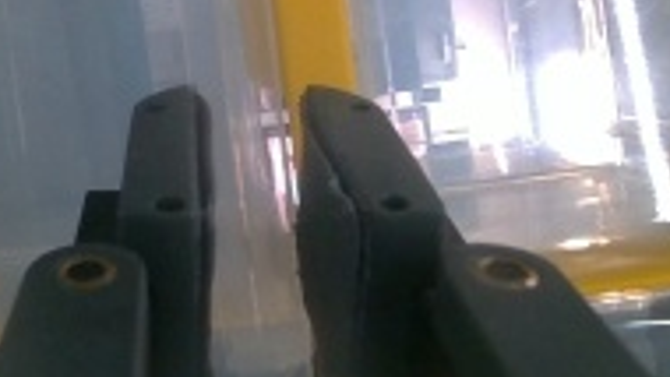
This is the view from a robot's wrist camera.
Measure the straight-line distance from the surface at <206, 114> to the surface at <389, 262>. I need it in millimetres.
approximately 33 millimetres
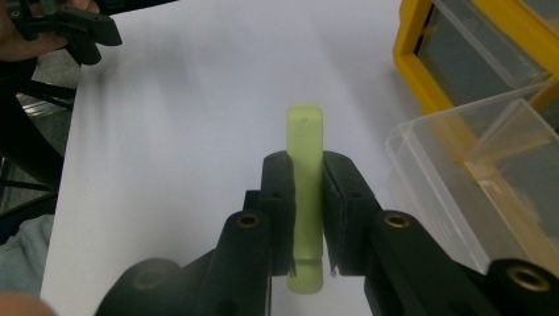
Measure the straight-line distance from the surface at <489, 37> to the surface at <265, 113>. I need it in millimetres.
approximately 192 millimetres
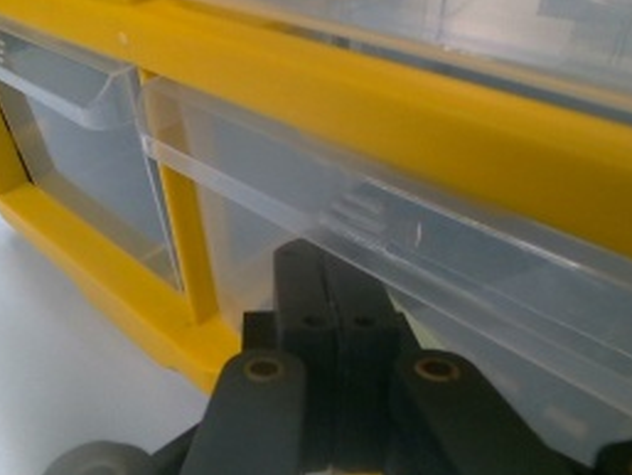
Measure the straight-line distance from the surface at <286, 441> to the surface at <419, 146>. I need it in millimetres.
approximately 42 millimetres
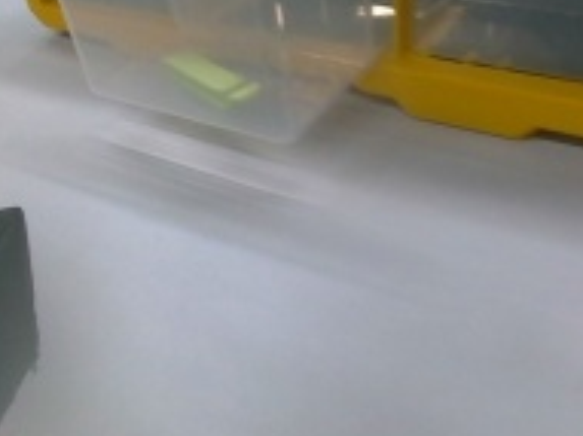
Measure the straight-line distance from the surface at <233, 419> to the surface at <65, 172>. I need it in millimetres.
approximately 157 millimetres
